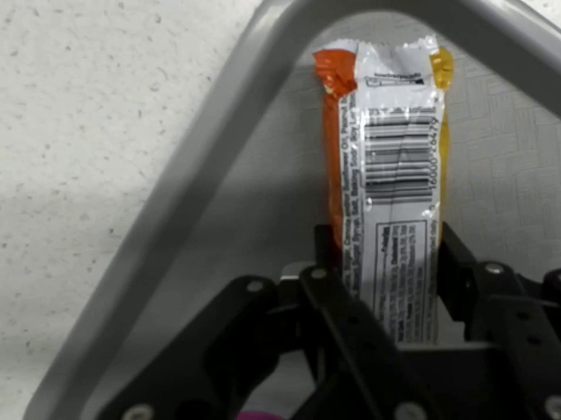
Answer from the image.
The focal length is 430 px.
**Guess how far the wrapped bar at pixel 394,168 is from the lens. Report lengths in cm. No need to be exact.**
approximately 14 centimetres

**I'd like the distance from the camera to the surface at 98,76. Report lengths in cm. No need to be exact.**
approximately 18 centimetres

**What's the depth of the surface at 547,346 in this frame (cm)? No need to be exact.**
approximately 8 centimetres

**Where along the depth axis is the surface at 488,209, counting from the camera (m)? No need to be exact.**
approximately 0.18 metres

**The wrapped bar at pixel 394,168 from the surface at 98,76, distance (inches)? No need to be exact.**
approximately 5 inches

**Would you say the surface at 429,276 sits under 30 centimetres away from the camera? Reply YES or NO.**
YES

